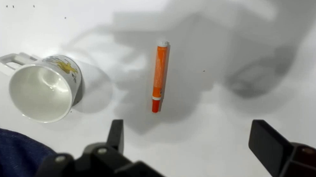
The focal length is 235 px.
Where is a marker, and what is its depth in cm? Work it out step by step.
Location: (160, 72)
Edge pixels: (153, 112), (163, 41)
Span in the image = √((163 − 153)² + (112 − 41)²) = 72 px
True span ≈ 12.8 cm
Distance from the camera = focal length × true span / span in the image = 235 × 12.8 / 72 = 41.8 cm
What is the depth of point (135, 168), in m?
0.094
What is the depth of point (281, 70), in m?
0.410
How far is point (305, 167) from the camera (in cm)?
9.5
